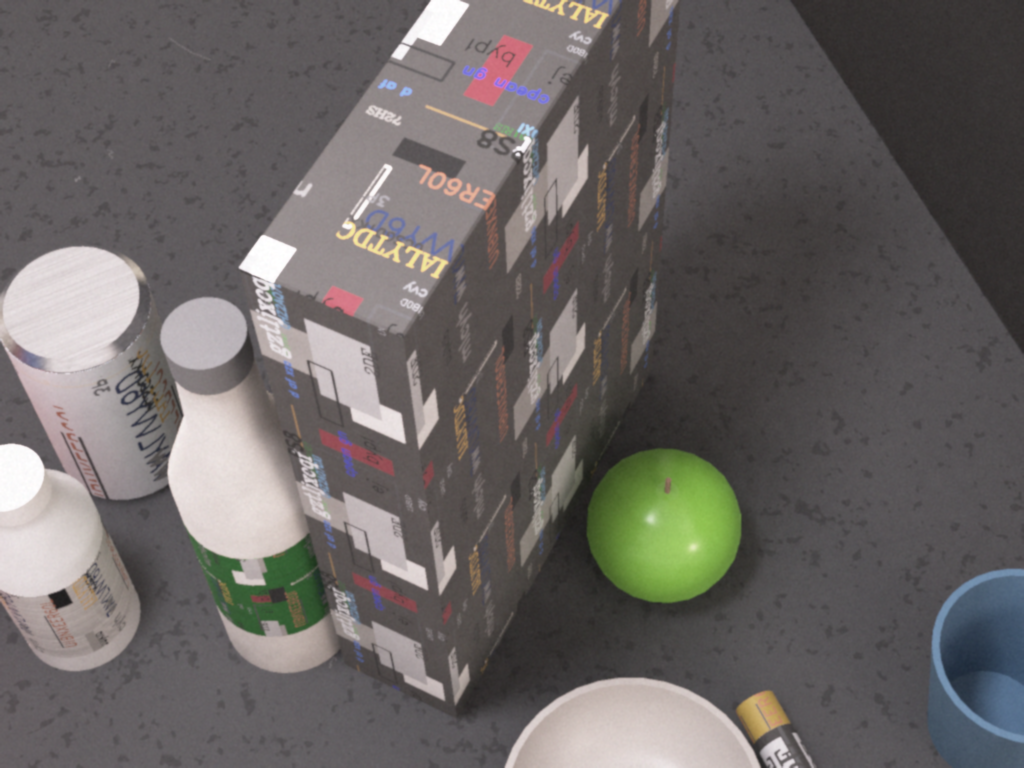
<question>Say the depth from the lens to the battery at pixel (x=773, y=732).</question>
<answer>76 centimeters</answer>
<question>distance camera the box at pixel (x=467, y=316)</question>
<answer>57 centimeters</answer>
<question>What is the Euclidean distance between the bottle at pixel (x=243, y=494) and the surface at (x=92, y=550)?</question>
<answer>10 centimeters</answer>
